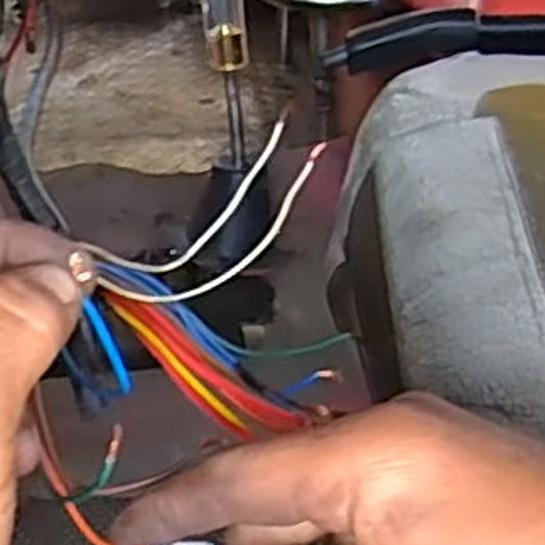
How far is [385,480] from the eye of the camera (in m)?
0.218

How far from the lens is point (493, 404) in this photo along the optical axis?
37.1cm

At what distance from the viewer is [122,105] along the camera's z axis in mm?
1310

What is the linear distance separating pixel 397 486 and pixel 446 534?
0.014m

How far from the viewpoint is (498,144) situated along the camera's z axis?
0.504 meters

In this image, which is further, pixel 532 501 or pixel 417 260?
pixel 417 260

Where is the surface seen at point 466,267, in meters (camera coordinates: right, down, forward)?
(0.087, -0.002, 0.431)

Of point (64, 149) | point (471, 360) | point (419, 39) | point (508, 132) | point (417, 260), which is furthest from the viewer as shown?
point (64, 149)

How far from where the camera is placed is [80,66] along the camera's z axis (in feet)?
4.717

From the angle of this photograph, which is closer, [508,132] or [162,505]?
[162,505]

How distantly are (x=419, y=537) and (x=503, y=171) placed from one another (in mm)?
300

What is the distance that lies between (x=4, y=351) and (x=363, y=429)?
84mm

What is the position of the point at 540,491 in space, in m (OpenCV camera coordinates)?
(0.060, 0.049, 0.218)

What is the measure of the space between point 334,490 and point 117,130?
1.076 m

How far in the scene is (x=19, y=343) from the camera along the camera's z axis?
0.211 metres

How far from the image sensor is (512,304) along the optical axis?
1.326 feet

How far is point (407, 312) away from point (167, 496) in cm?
20.8

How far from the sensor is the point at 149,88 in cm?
136.3

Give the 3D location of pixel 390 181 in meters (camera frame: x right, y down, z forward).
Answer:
(0.063, -0.049, 0.515)

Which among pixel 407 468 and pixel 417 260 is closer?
pixel 407 468

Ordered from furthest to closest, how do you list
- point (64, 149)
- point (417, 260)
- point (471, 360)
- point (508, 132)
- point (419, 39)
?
point (64, 149) → point (419, 39) → point (508, 132) → point (417, 260) → point (471, 360)

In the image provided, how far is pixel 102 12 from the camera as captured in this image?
160.7cm

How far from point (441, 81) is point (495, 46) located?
0.355ft
